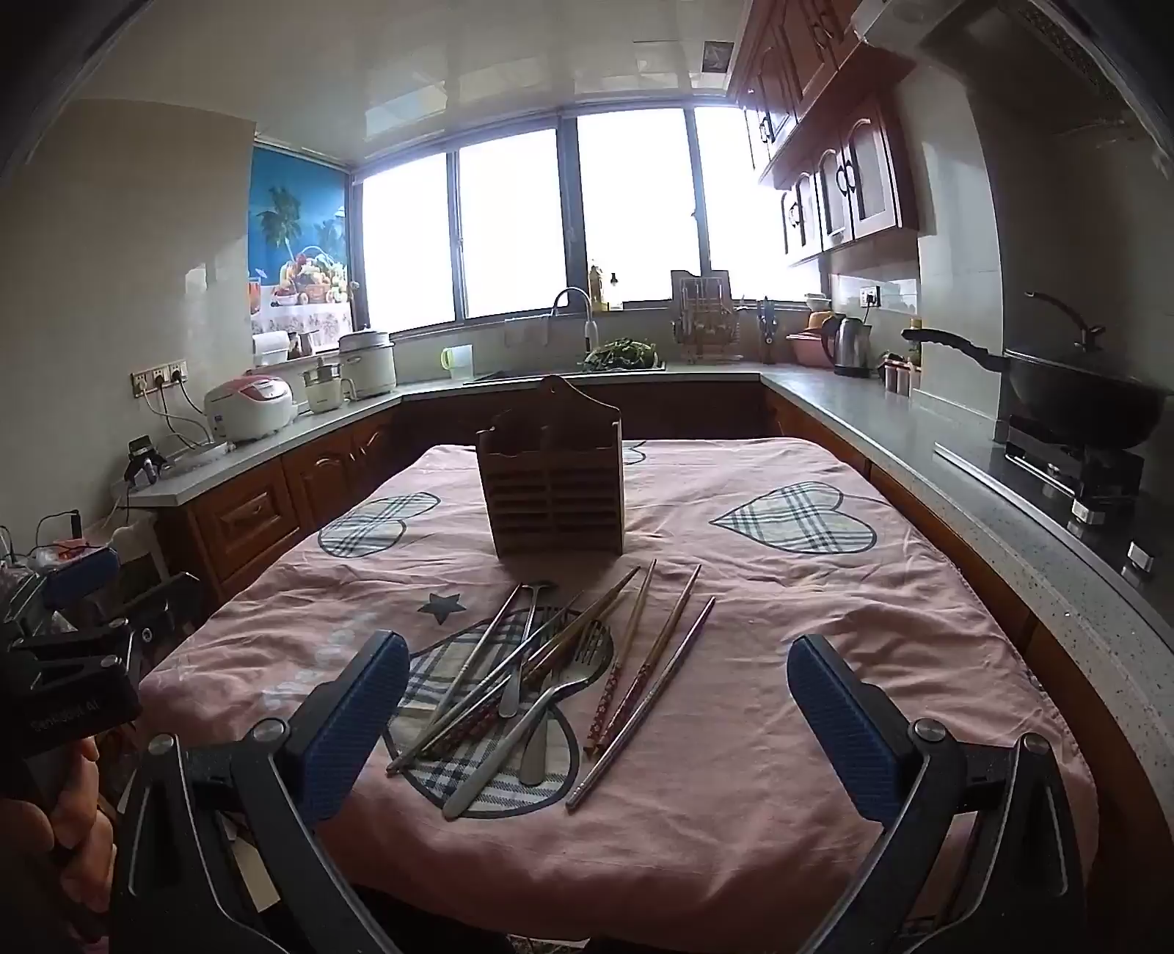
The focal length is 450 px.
The width across the wooden utensil holder at column 552, row 455 works out to 14.8 cm.
The 3D distance between the wooden utensil holder at column 552, row 455 and the pink cloth at column 719, row 836 comes to 36.3 cm.
The camera is separated from the pink cloth at column 719, row 836 by 18.0 cm.
